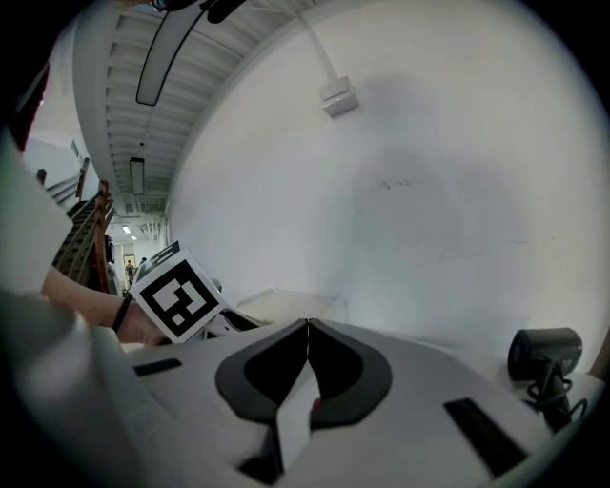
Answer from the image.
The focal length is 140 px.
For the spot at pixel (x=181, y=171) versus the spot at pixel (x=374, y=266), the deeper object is the spot at pixel (x=181, y=171).
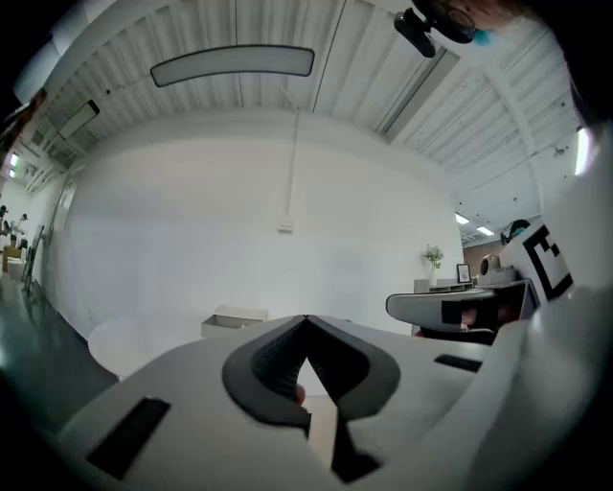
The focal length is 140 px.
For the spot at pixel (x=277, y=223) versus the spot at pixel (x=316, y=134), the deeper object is the spot at pixel (x=316, y=134).
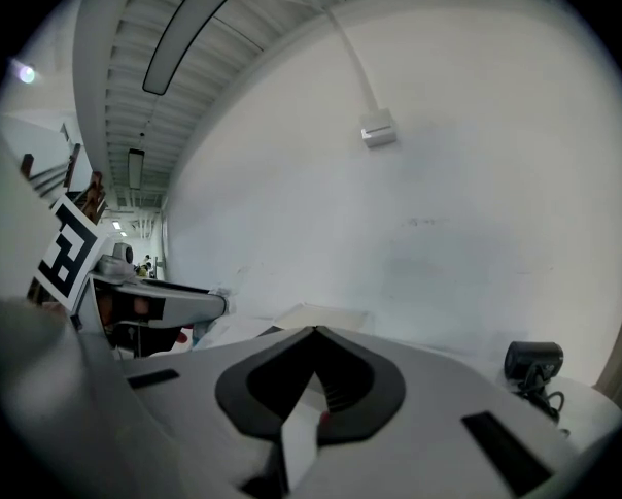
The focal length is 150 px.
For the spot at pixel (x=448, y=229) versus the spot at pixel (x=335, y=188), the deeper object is the spot at pixel (x=335, y=188).
